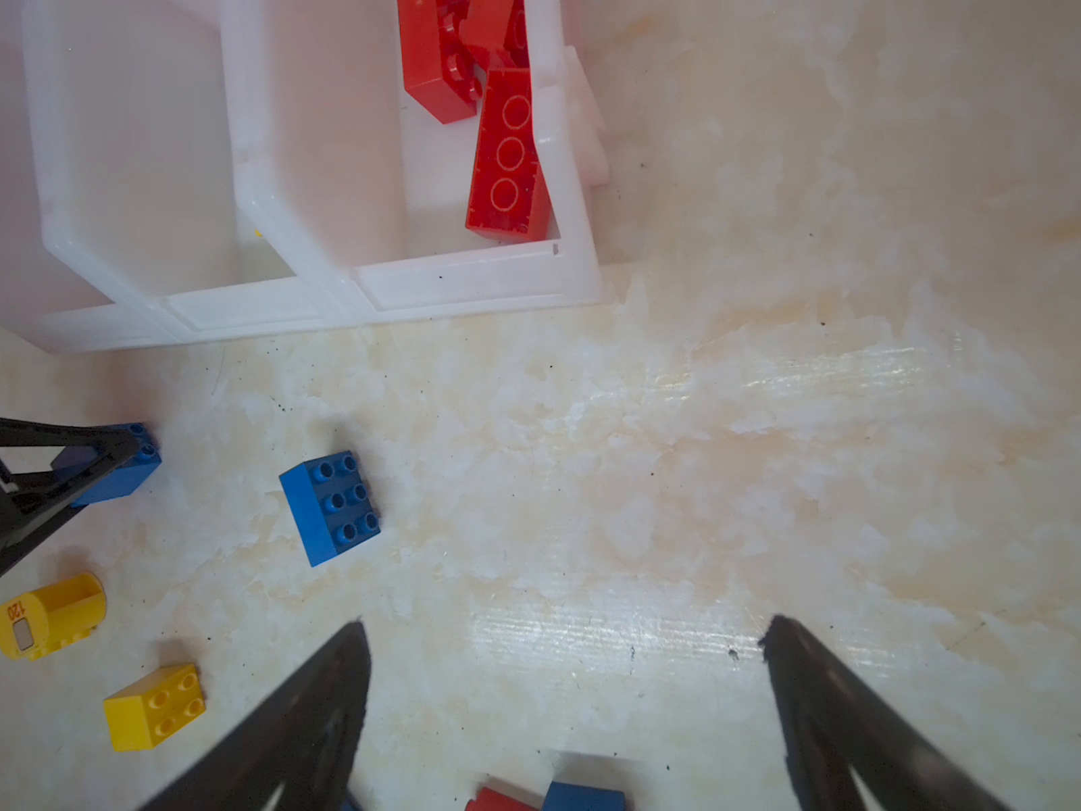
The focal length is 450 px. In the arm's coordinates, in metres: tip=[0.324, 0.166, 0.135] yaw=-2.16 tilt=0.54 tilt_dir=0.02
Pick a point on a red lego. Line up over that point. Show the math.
Red lego: pixel (509, 207)
Spot straight below the gripper: (646, 496)
Error right in the picture ~ -0.056 m
Error up in the picture ~ 0.120 m
Picture right, in the arm's axes = (cos(yaw), sin(yaw)) = (cos(-2.16), sin(-2.16)) = (-0.556, -0.831)
Picture up, in the arm's axes = (-sin(yaw), cos(yaw)) = (0.831, -0.556)
Move = error right * picture right + error up * picture up = -0.056 * (-0.556, -0.831) + 0.120 * (0.831, -0.556) = (0.131, -0.020) m
Goal = tip + move = (0.324, 0.166) + (0.131, -0.020) = (0.455, 0.146) m
Distance to move = sqrt(0.131**2 + (-0.020)**2) = 0.133 m
Lined up before moving (within 0.02 m)? 0.133 >= 0.02, so no
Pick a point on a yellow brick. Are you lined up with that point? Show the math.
Yellow brick: pixel (158, 705)
Spot straight below the gripper: (646, 496)
Error right in the picture ~ -0.301 m
Error up in the picture ~ -0.142 m
Picture right, in the arm's axes = (cos(yaw), sin(yaw)) = (cos(-2.16), sin(-2.16)) = (-0.556, -0.831)
Picture up, in the arm's axes = (-sin(yaw), cos(yaw)) = (0.831, -0.556)
Move = error right * picture right + error up * picture up = -0.301 * (-0.556, -0.831) + (-0.142) * (0.831, -0.556) = (0.049, 0.329) m
Goal = tip + move = (0.324, 0.166) + (0.049, 0.329) = (0.373, 0.495) m
Distance to move = sqrt(0.049**2 + 0.329**2) = 0.333 m
Lined up (within 0.02 m)? 0.333 >= 0.02, so no
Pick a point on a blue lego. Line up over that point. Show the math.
Blue lego: pixel (325, 488)
Spot straight below the gripper: (646, 496)
Error right in the picture ~ -0.164 m
Error up in the picture ~ -0.004 m
Picture right, in the arm's axes = (cos(yaw), sin(yaw)) = (cos(-2.16), sin(-2.16)) = (-0.556, -0.831)
Picture up, in the arm's axes = (-sin(yaw), cos(yaw)) = (0.831, -0.556)
Move = error right * picture right + error up * picture up = -0.164 * (-0.556, -0.831) + (-0.004) * (0.831, -0.556) = (0.088, 0.139) m
Goal = tip + move = (0.324, 0.166) + (0.088, 0.139) = (0.412, 0.305) m
Distance to move = sqrt(0.088**2 + 0.139**2) = 0.165 m
Lined up before moving (within 0.02 m)? 0.165 >= 0.02, so no
